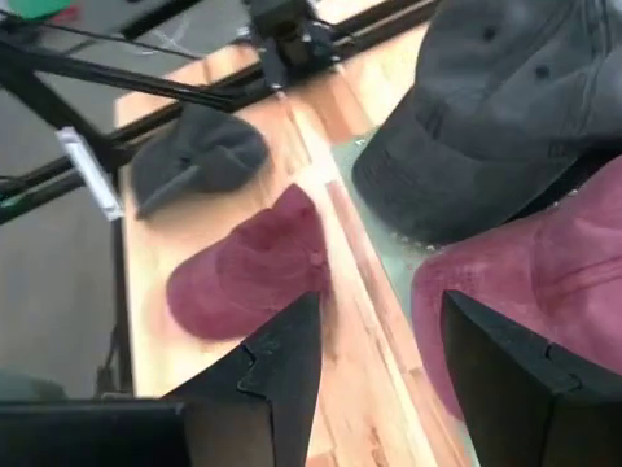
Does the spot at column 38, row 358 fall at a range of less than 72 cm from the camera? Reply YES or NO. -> NO
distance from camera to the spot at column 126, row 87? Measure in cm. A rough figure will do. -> 65 cm
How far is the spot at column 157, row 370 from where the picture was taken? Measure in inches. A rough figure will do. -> 21 in
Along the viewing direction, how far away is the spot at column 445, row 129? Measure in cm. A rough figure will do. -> 29 cm
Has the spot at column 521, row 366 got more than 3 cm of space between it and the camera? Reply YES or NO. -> YES
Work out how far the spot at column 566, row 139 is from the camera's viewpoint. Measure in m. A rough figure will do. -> 0.24 m
